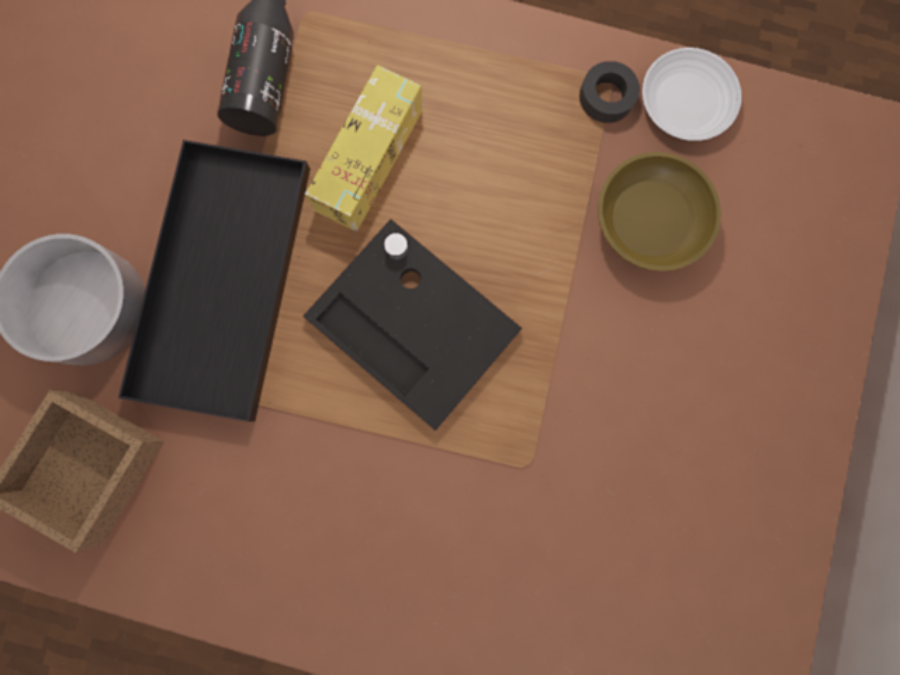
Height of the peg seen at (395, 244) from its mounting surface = 16 mm
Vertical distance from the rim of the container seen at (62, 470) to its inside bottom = 37 mm
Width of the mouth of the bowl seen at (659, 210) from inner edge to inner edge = 110 mm
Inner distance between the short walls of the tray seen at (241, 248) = 254 mm
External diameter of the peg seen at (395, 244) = 20 mm
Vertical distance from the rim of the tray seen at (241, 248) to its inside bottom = 18 mm
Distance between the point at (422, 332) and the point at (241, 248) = 200 mm
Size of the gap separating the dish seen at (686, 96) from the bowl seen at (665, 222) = 28 mm
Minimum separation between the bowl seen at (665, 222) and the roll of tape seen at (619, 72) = 51 mm
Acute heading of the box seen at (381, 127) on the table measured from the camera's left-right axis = 63 degrees
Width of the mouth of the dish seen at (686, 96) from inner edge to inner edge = 96 mm
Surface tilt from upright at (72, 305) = 90 degrees
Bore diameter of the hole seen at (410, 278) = 20 mm
